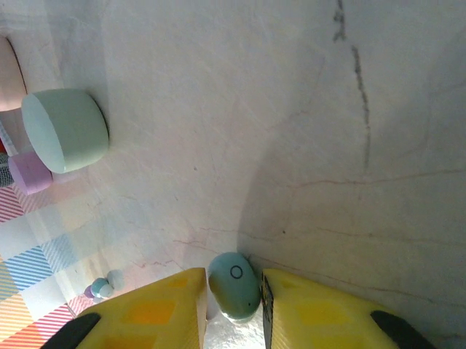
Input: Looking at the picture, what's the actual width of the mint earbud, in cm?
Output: 1.5 cm
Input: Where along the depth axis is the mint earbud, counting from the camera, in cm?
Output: 9.0 cm
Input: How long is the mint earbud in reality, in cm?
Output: 2.2 cm
